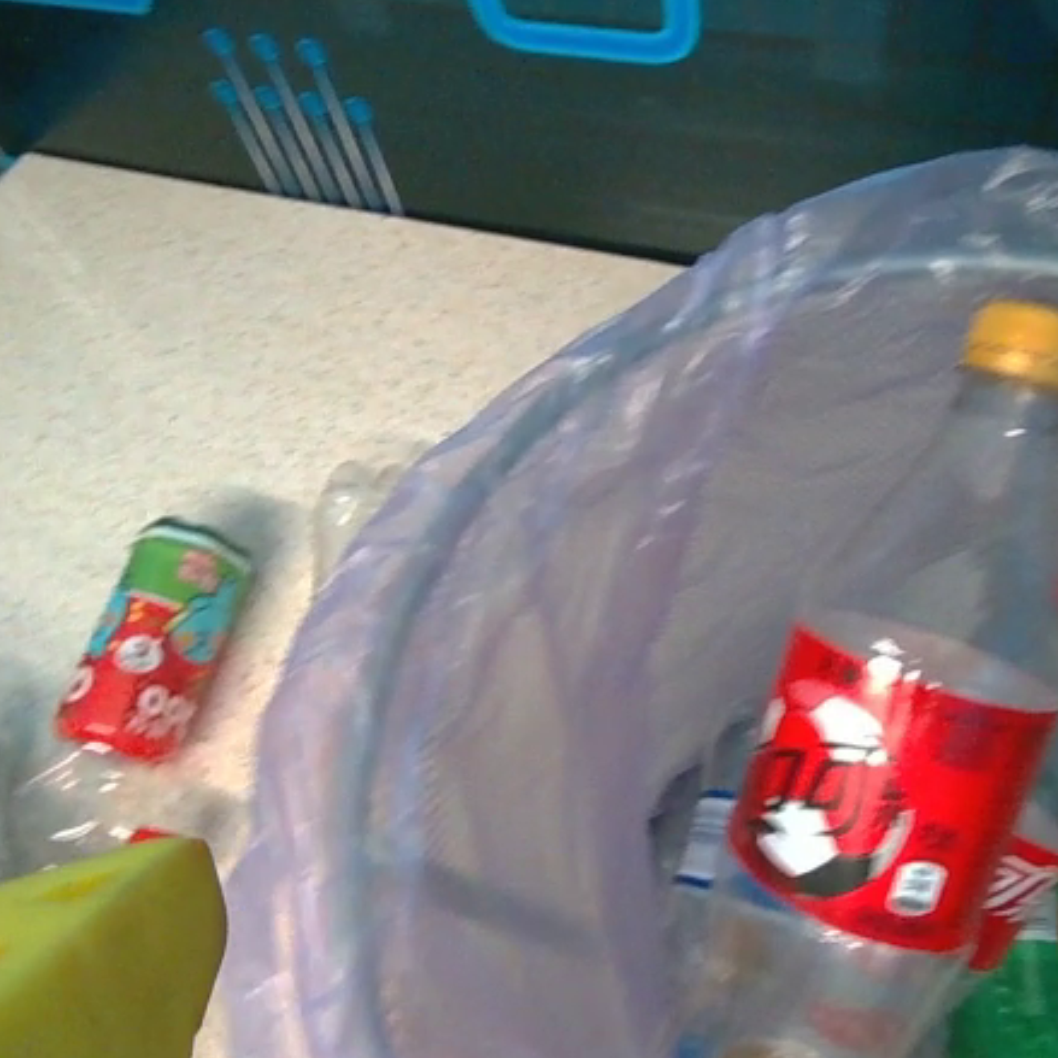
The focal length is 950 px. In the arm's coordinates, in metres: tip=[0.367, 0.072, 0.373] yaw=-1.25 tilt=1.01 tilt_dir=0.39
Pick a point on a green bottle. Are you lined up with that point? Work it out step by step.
Green bottle: at (1020, 1049)
Where the gripper would land if it went straight down: (732, 1054)
Gap right in the image ≈ 0.109 m
Gap up in the image ≈ -0.001 m
Image right, in the arm's axes = (cos(yaw), sin(yaw)) = (cos(-1.25), sin(-1.25)) = (0.315, -0.949)
Image up, in the arm's axes = (-sin(yaw), cos(yaw)) = (0.949, 0.315)
Move = gap right × image right + gap up × image up = 0.109 × (0.315, -0.949) + (-0.001) × (0.949, 0.315) = (0.033, -0.104) m
Goal = tip + move = (0.367, 0.072) + (0.033, -0.104) = (0.400, -0.032) m
Distance to move = √(0.033² + (-0.104)²) = 0.109 m
Lined up (within 0.02 m)? 0.109 ≥ 0.02, so no
